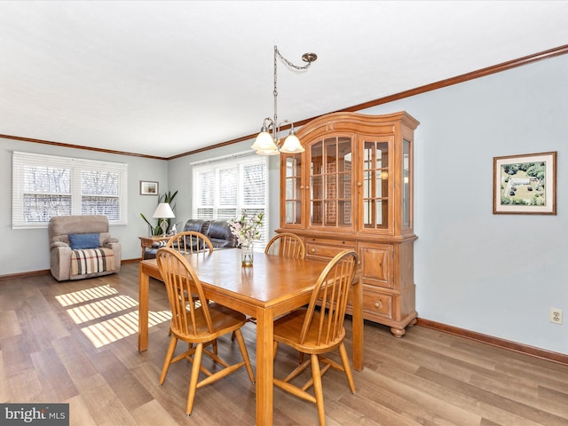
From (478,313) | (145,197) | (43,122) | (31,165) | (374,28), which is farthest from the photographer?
(145,197)

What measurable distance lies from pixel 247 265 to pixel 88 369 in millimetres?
1421

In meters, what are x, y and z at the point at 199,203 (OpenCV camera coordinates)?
(-1.80, -0.20, 6.13)

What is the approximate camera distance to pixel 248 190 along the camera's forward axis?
5016mm

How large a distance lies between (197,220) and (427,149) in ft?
13.4

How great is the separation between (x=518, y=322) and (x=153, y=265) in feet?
10.2

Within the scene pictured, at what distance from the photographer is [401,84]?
294 centimetres

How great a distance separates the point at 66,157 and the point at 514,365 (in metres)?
7.07

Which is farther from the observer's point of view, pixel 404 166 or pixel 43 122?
pixel 43 122

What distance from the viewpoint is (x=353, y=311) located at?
219 cm

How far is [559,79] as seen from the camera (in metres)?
2.32

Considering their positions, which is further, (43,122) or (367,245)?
(43,122)

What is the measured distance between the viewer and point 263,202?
4785mm

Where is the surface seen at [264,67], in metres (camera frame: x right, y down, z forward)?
(-0.18, -1.29, 2.55)

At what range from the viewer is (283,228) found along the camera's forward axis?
3688mm

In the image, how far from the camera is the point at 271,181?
465 centimetres

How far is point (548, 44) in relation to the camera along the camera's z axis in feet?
7.36

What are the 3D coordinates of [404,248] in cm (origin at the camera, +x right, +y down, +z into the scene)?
(119, 36, 286)

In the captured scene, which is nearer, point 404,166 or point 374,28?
point 374,28

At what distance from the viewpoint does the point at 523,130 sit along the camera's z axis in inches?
97.0

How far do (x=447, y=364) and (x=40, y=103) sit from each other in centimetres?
497

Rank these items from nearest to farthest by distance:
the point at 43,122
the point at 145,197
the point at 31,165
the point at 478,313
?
the point at 478,313 < the point at 43,122 < the point at 31,165 < the point at 145,197
